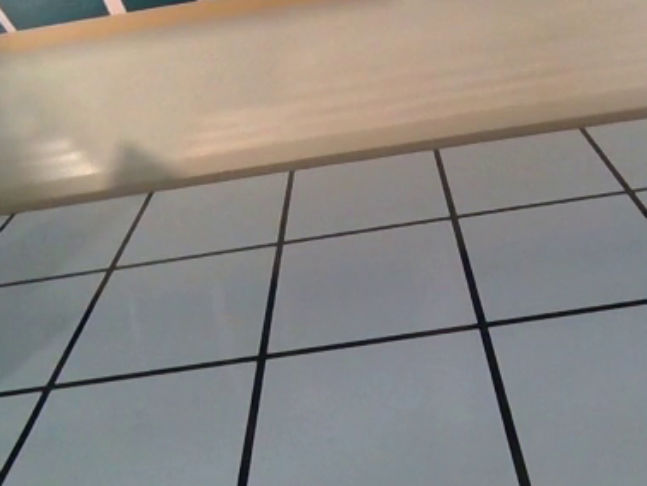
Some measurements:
1. What's the range from the camera to point [153, 437], in centimeters? Roughly is fine.
28 cm
2. Compare the depth of point [264, 16] and point [512, 272]; which is closer to the camera?
point [512, 272]
3. distance from camera to point [264, 5], in centimeters? Roughly is fine.
46 cm
